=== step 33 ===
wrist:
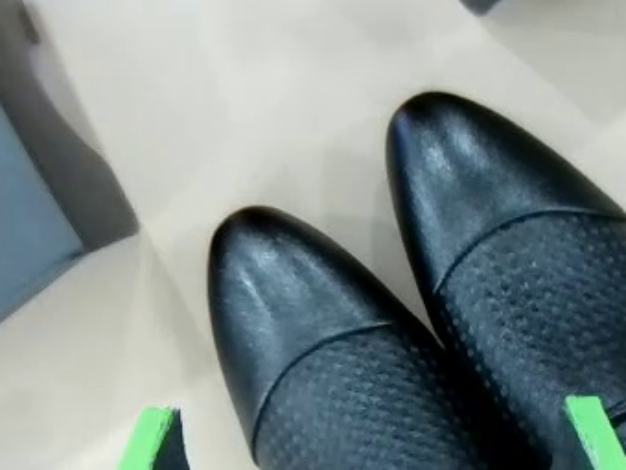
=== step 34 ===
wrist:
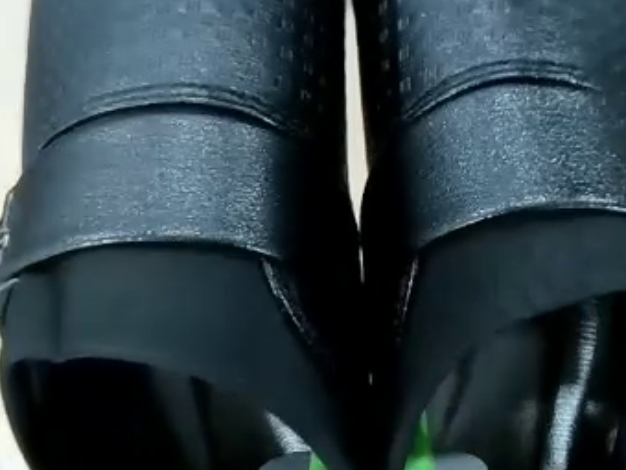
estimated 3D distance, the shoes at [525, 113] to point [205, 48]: 0.056 metres
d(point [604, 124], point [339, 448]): 0.069 metres
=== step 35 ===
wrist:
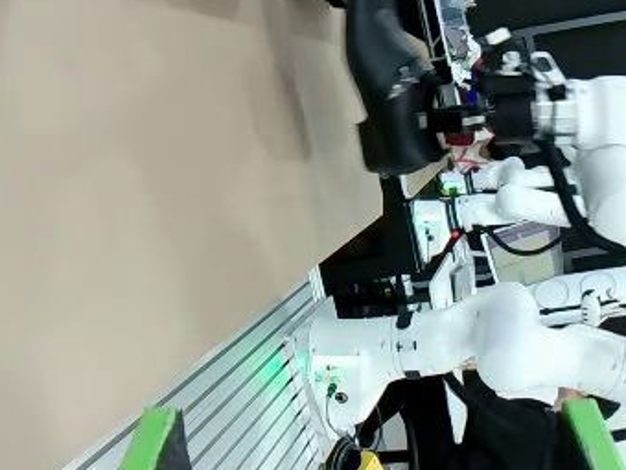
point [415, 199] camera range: 2.136 metres
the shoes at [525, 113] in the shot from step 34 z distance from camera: 0.105 metres
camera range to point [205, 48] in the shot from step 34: 0.112 metres
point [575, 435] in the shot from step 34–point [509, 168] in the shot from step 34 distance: 0.061 metres
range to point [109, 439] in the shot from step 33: 0.277 metres
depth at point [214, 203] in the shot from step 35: 0.623 metres
